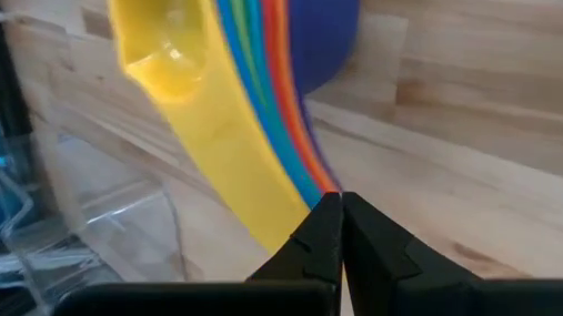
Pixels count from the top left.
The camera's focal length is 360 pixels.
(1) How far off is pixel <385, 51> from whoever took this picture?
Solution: Roughly 14.4 centimeters.
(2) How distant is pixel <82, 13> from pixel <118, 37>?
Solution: Looks like 21.7 centimeters.
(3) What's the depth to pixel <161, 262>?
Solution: Depth: 38.1 centimeters.
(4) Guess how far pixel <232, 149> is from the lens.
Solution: Maybe 11.6 centimeters.
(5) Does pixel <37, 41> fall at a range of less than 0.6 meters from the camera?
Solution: yes
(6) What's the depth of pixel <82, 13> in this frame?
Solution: It's 30.5 centimeters away.
